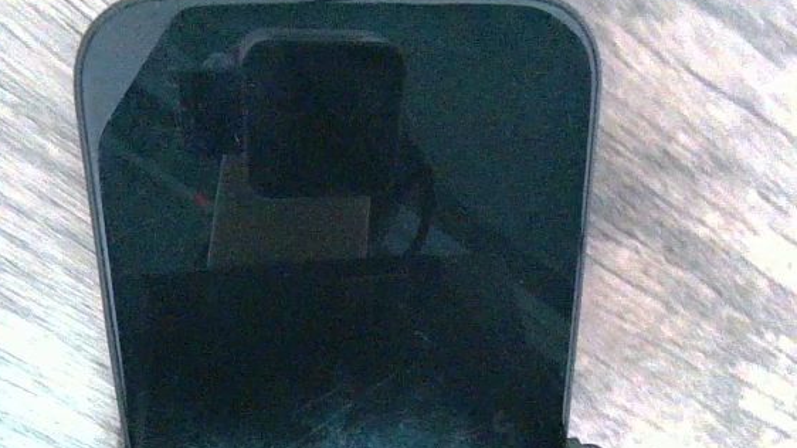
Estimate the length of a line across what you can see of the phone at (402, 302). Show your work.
True size ~ 7.1 cm
Edges: (107, 302), (576, 302)
Size in the image = 576 - 107 = 469 px
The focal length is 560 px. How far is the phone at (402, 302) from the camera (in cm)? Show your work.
Distance from the camera = focal length * true size / size in the image = 560 * 7.1 / 469 = 8.5 cm
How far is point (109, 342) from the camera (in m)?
0.08
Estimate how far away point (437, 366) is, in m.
0.09
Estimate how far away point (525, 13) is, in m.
0.08
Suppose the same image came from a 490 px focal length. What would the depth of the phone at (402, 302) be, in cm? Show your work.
Distance from the camera = focal length * true size / size in the image = 490 * 7.1 / 469 = 7.4 cm
